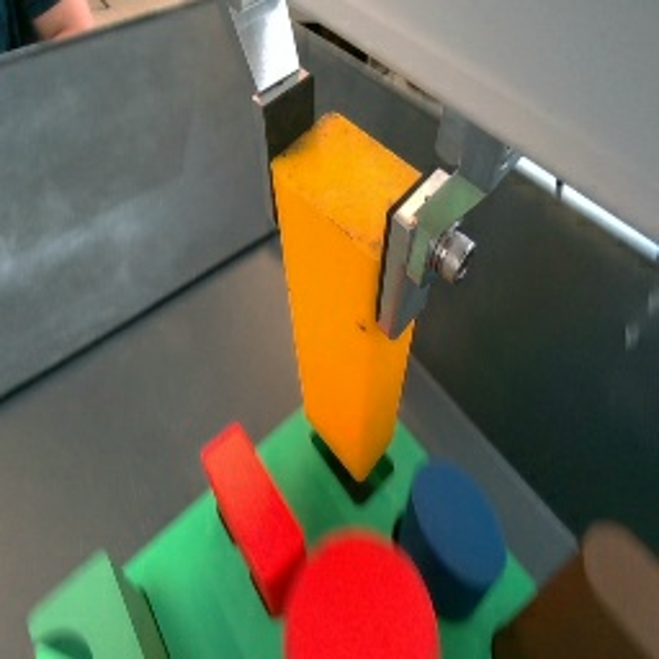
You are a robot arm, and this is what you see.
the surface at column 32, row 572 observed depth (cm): 28.2
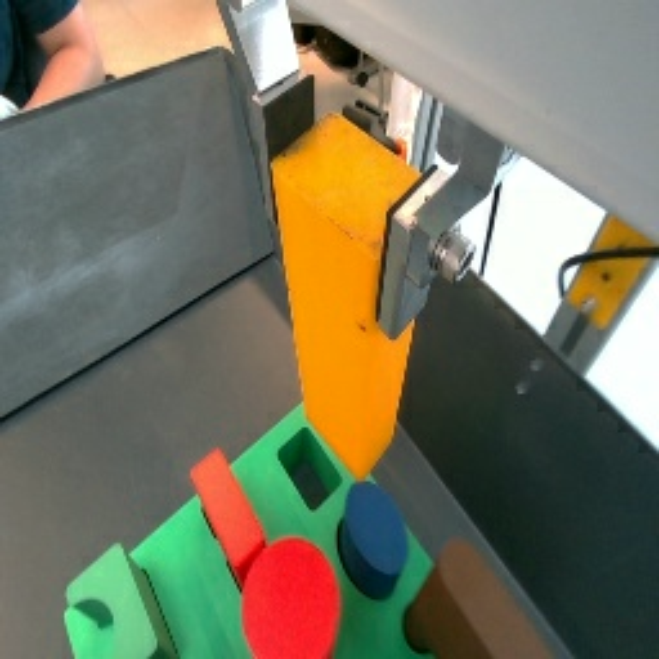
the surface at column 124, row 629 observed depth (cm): 23.8
